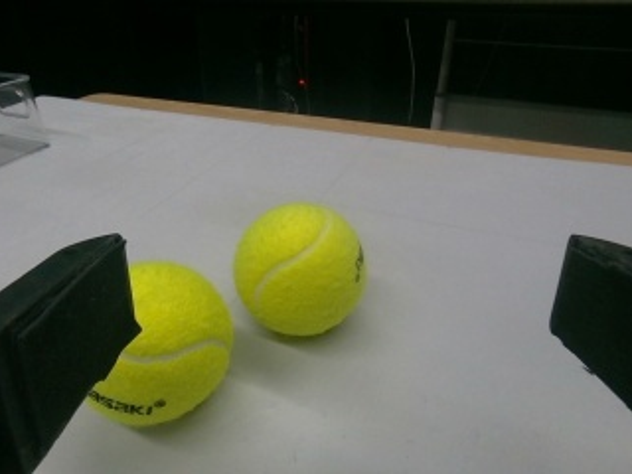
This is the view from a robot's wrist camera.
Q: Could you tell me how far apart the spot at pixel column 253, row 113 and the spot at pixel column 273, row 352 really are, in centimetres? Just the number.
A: 42.6
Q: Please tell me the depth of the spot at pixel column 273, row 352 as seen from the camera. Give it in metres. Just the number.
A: 0.214
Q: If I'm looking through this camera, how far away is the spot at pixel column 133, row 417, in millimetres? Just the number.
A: 157
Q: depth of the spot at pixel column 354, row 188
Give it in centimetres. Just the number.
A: 35.6
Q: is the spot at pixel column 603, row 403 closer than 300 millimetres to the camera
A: yep
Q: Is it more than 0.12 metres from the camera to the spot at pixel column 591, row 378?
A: yep
